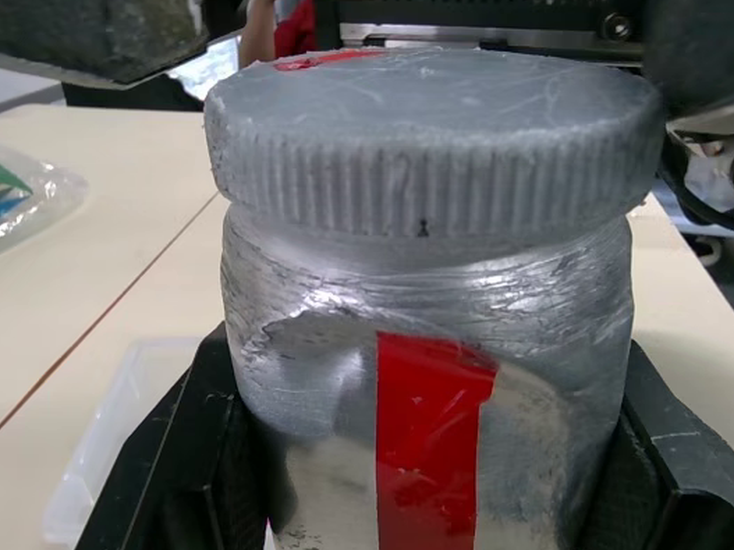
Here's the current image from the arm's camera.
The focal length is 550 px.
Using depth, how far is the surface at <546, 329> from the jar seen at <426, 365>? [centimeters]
1.3cm

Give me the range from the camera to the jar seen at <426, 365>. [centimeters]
5.6cm

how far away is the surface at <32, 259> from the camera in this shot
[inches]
14.8in

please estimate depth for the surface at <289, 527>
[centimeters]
7.3cm

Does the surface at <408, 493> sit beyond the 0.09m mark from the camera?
no

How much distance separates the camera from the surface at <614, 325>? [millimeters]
61mm

